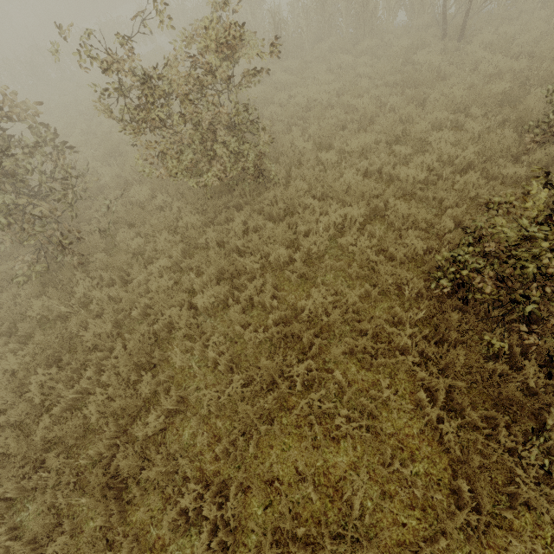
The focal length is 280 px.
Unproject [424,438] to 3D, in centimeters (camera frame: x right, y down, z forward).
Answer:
(210, 229, 394)

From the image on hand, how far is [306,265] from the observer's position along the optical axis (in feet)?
19.7

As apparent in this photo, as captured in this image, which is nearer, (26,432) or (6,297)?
(26,432)

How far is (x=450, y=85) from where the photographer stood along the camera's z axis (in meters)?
7.61

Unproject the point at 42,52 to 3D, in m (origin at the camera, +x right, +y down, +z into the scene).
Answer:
(-14.08, -13.51, 16.66)

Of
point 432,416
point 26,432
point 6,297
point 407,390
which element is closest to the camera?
point 432,416

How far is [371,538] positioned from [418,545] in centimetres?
54

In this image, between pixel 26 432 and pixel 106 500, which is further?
pixel 26 432

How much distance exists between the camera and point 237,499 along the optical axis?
3957 millimetres

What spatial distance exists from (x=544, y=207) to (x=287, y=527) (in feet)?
16.8

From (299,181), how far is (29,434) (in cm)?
718

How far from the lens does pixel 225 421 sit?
4.50 metres

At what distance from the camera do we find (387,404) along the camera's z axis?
4254 mm

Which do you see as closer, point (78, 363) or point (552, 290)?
point (552, 290)

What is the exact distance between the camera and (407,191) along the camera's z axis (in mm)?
6551

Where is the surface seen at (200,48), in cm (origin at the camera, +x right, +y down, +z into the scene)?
(-140, -419, 507)

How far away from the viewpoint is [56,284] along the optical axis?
21.0 ft

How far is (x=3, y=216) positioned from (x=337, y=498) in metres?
8.02

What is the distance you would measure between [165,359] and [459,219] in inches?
256

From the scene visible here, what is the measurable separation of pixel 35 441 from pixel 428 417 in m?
6.25

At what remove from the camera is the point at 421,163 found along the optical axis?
7020 millimetres

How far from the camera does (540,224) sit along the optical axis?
317 cm

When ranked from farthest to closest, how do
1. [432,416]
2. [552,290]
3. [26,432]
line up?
[26,432] > [432,416] > [552,290]
